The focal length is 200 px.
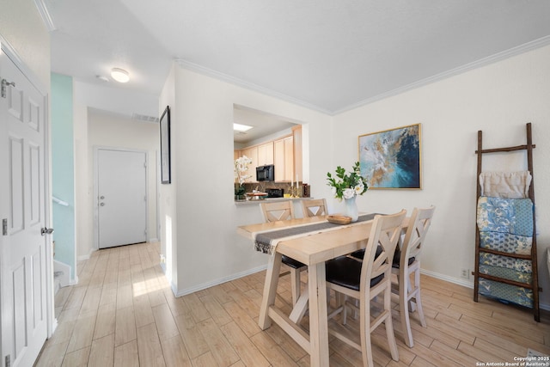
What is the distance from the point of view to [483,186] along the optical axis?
2.06 metres

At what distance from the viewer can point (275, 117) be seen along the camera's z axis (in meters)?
3.08

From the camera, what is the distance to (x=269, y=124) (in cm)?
436

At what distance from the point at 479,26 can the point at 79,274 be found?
513cm

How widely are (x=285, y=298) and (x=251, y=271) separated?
0.75 metres

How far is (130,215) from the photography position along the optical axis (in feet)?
13.1

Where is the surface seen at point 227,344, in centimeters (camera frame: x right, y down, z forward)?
(-36, 120, 148)

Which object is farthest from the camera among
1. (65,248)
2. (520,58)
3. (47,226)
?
(65,248)

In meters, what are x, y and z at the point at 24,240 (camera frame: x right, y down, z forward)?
(-1.55, 0.35, 1.22)

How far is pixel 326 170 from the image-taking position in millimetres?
3619

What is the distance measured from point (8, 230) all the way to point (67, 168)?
1.88 meters

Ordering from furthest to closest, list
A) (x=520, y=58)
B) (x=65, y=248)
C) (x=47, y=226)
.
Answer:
(x=65, y=248), (x=520, y=58), (x=47, y=226)

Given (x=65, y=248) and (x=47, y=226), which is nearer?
(x=47, y=226)

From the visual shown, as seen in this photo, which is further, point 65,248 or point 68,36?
point 65,248

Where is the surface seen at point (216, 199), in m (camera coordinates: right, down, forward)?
(-0.71, 0.20, 2.39)

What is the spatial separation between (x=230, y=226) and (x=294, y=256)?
5.04ft

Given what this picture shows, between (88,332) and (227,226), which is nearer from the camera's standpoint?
(88,332)

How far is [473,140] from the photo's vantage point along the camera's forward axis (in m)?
2.21

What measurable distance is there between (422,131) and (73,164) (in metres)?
4.49

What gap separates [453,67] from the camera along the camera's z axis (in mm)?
2252

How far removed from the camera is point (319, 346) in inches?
46.8

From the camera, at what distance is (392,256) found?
1.37m

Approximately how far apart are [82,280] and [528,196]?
4.92 m
